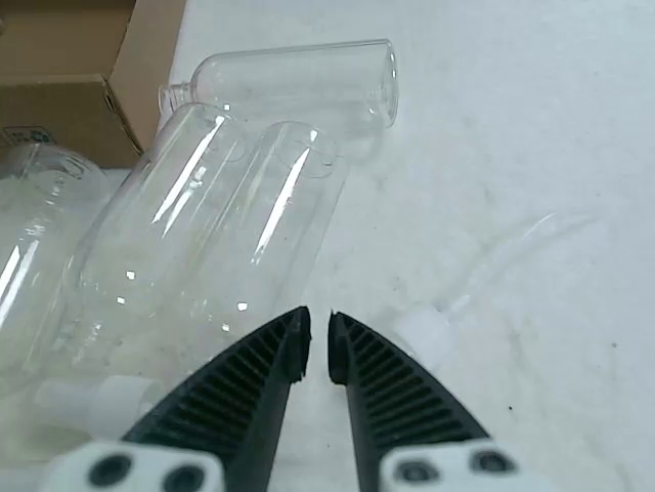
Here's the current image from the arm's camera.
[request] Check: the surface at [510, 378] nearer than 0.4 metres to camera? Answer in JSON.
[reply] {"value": true}
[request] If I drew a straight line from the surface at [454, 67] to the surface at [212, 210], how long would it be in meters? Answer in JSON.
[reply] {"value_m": 0.160}
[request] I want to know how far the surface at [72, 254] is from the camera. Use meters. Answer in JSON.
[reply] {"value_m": 0.203}
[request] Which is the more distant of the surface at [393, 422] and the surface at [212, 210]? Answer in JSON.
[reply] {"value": "surface at [212, 210]"}
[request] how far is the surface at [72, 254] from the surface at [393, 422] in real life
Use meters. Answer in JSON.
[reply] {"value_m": 0.173}
